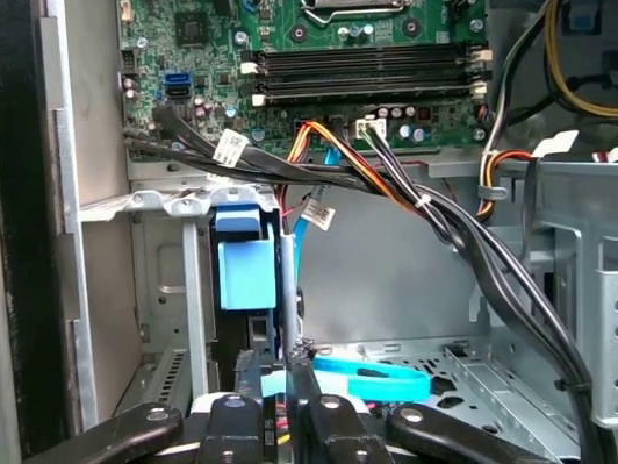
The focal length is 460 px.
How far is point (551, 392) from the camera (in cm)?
26.0
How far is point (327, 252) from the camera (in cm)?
33.5
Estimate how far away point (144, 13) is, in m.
0.305
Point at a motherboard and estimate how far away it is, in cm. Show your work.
Position in the image: (271, 19)
Opposite edges: (120, 29), (486, 29)
Size in the image = 486 - 120 = 366 px
Actual size: about 24.4 cm
Depth = focal length * actual size / size in the image = 460 * 24.4 / 366 = 30.7 cm
